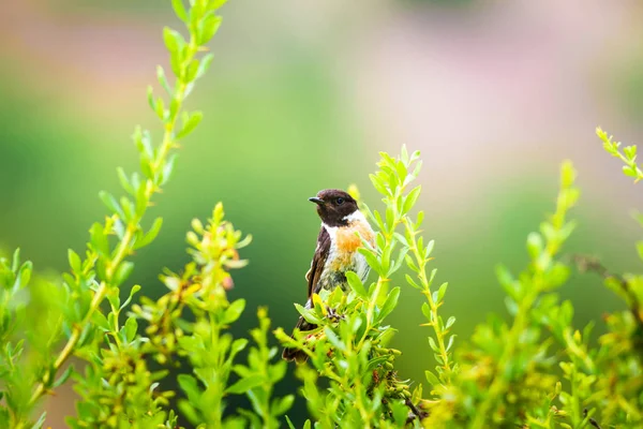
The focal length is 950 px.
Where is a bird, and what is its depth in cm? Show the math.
Position in the image: (333, 251)
Edges: (299, 360), (350, 197)
Apparent size = sqrt((350 - 299)^2 + (360 - 197)^2) = 171 px
True size ≈ 12.0 cm
Distance from the camera = focal length * true size / apparent size = 950 * 12.0 / 171 = 66.7 cm
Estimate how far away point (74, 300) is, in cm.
34.0
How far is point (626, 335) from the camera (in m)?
0.319
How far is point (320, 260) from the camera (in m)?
0.669
